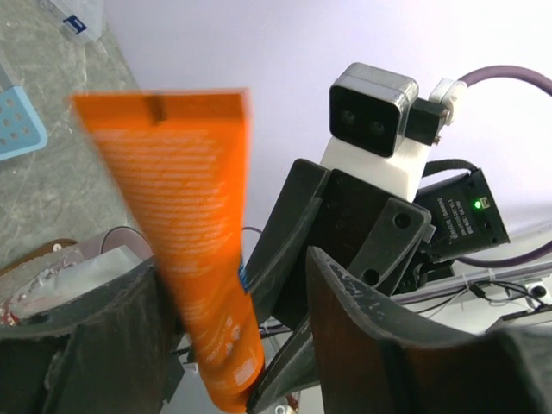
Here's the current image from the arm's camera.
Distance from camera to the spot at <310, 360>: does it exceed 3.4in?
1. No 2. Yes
2.
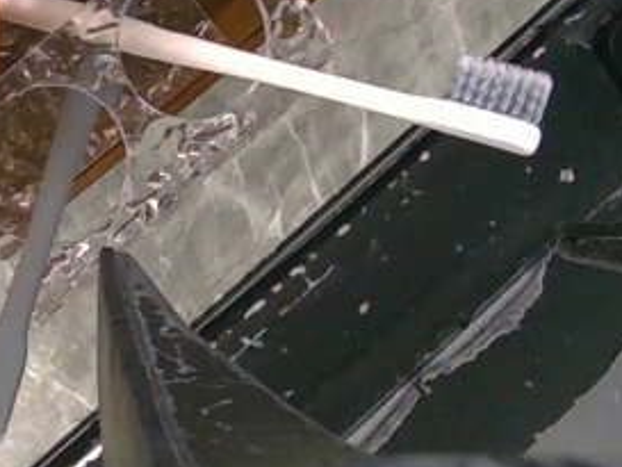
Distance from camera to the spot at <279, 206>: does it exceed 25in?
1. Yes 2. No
2.
